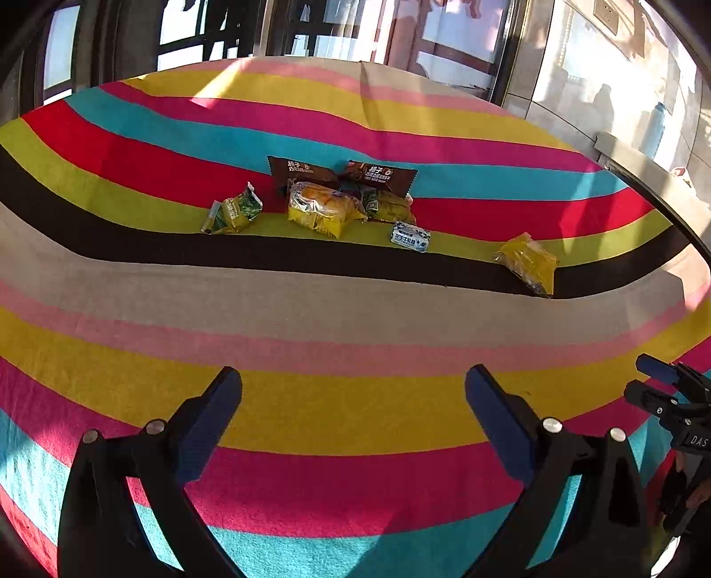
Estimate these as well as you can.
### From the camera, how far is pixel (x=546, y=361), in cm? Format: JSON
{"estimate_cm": 17.7}

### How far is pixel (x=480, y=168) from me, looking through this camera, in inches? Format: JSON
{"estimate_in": 13.1}

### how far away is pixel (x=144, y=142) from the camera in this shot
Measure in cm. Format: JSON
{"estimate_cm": 21.6}

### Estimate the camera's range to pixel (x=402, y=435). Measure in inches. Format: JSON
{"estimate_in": 5.0}

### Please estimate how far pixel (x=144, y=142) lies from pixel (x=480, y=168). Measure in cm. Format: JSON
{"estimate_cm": 44.5}

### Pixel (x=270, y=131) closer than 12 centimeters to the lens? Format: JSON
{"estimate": false}

